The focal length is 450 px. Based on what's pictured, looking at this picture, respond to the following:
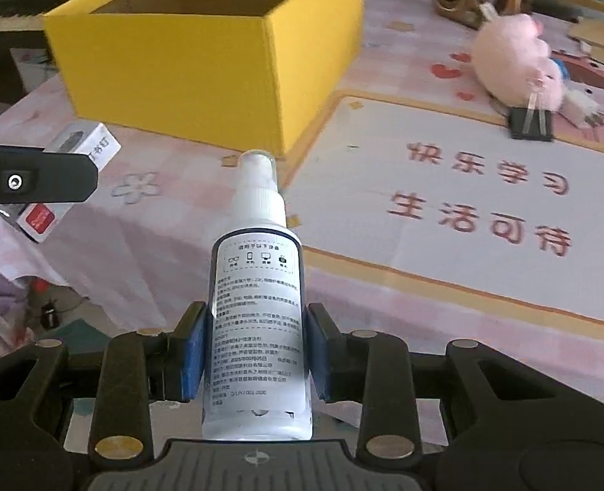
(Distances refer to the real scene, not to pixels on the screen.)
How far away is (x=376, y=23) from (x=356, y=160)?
29.2 cm

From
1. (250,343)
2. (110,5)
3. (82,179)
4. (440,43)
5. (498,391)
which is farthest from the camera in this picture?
(440,43)

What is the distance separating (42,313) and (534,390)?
49.83 inches

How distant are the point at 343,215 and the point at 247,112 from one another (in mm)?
105

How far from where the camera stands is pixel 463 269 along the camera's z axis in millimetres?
280

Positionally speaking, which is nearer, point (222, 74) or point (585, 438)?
point (585, 438)

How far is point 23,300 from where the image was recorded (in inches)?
41.03

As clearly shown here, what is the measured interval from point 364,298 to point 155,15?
0.243 metres

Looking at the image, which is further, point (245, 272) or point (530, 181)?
point (530, 181)

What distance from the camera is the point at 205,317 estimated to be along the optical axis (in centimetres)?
12.9

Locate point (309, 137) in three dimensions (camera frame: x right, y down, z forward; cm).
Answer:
(0.7, -8.9, 37.5)

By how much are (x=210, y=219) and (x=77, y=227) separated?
14.0 centimetres

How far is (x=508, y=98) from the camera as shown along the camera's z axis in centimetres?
37.6

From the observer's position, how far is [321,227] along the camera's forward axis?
309mm

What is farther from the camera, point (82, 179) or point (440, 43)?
point (440, 43)

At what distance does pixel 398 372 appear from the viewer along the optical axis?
0.265ft

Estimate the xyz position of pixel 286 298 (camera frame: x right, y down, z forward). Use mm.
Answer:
(-4, 15, 130)

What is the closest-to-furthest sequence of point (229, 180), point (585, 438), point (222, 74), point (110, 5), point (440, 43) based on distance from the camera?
point (585, 438), point (222, 74), point (229, 180), point (110, 5), point (440, 43)

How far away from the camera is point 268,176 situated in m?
0.170

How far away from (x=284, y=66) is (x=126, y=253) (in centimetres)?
19.1

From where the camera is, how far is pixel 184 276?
334 mm

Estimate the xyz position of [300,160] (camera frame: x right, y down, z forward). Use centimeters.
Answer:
(-0.1, -6.6, 35.6)

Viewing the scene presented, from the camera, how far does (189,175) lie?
350mm
